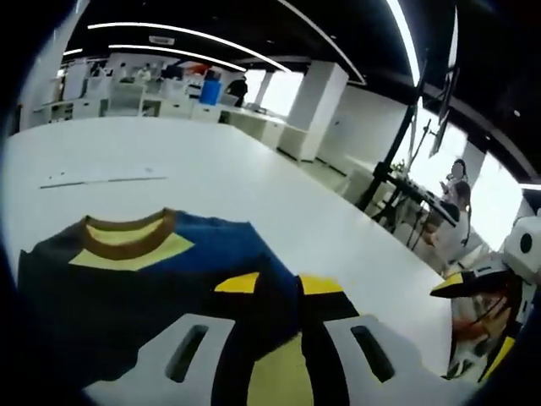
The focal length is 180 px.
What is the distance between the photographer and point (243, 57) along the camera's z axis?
485.5 centimetres

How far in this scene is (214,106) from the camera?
2.05 meters

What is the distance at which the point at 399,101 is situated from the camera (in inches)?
130.09

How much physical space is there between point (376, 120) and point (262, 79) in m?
4.12

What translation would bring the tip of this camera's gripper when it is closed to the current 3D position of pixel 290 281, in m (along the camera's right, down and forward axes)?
(0.016, 0.040, 0.060)

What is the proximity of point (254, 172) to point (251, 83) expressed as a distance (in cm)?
685.5

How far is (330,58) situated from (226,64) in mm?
4078

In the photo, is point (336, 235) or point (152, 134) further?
point (152, 134)

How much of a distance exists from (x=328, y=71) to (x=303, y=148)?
2080 mm

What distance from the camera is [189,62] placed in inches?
169.05

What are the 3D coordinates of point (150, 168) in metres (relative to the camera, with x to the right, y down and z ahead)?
(-0.244, -0.058, 0.278)

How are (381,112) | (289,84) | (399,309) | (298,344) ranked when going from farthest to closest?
(289,84) > (381,112) > (399,309) > (298,344)

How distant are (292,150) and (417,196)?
150.74 inches

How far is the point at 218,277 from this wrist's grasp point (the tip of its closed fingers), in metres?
0.07

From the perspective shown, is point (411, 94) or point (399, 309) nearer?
point (399, 309)

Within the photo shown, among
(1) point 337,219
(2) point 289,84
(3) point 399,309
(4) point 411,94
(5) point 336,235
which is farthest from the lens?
(2) point 289,84

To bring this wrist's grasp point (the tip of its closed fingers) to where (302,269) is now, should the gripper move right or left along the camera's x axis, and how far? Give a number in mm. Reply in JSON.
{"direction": "right", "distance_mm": 33}

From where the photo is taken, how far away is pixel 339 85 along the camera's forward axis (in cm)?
372.0

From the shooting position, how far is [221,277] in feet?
0.52

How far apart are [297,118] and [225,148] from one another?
13.538 feet

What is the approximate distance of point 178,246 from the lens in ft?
0.55

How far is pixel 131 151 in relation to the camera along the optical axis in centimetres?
29.9

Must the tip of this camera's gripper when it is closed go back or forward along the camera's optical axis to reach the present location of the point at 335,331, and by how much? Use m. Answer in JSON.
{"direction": "back", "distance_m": 0.073}

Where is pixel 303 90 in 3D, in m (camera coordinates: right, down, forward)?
(0.651, -2.737, 3.930)

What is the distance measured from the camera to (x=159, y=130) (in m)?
0.47

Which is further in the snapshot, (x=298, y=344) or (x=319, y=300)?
(x=298, y=344)

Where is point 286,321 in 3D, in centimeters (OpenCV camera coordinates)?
(0.8, 11.3, 13.8)
